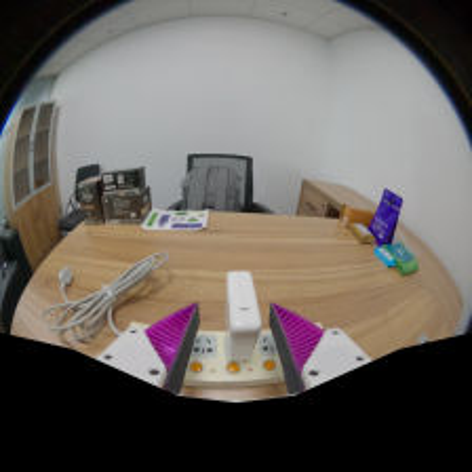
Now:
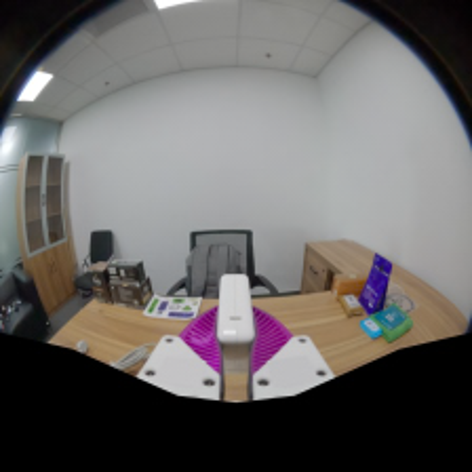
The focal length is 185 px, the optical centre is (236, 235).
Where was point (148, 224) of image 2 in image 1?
[138, 153]
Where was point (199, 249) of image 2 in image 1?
[197, 170]
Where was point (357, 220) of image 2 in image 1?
[355, 168]
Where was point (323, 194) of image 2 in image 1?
[322, 139]
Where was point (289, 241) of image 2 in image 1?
[284, 177]
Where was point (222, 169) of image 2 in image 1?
[222, 100]
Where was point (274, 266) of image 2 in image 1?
[267, 201]
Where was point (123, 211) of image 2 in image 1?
[112, 142]
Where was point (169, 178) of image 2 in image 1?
[165, 106]
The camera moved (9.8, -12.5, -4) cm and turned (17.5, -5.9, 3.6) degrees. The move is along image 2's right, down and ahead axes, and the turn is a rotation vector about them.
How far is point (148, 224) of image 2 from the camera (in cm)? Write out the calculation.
Same point in image 1: (138, 153)
Lens distortion: too large to triangulate
Estimated depth ≈ 167.2 cm
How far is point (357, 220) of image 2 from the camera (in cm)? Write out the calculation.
Same point in image 1: (355, 168)
Lens distortion: too large to triangulate
Estimated depth ≈ 129.0 cm
